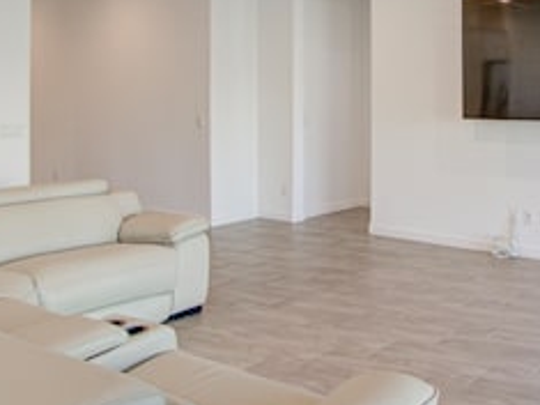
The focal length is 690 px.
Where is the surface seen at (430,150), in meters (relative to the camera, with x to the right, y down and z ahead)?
(1.41, -0.45, 5.87)

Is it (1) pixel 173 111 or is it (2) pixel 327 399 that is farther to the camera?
(1) pixel 173 111

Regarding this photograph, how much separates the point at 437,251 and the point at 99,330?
3.65 meters

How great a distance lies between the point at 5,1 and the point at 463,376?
13.7 feet

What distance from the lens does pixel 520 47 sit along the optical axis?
4876 mm

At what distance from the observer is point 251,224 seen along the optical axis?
7.18 meters

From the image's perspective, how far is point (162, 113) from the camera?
7333 millimetres

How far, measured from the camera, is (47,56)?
8.51 metres

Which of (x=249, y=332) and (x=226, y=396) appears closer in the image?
(x=226, y=396)

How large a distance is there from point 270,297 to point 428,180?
6.50ft

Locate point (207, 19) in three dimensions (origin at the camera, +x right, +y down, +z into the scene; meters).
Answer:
(-0.58, -1.80, 6.78)

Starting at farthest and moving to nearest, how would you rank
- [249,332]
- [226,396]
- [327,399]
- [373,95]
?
1. [373,95]
2. [249,332]
3. [226,396]
4. [327,399]

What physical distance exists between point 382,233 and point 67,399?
17.2ft

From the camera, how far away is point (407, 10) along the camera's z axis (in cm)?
584

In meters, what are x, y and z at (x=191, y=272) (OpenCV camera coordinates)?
(-0.42, 0.39, 4.38)

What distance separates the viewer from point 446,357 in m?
3.51

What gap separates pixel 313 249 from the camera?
6.00 metres

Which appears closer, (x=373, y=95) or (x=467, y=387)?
(x=467, y=387)

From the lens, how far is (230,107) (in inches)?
278

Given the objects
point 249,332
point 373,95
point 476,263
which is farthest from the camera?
point 373,95

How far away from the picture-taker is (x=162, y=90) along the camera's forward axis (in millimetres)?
7290

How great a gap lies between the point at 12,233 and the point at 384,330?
6.89 feet

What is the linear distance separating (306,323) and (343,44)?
4.13 meters
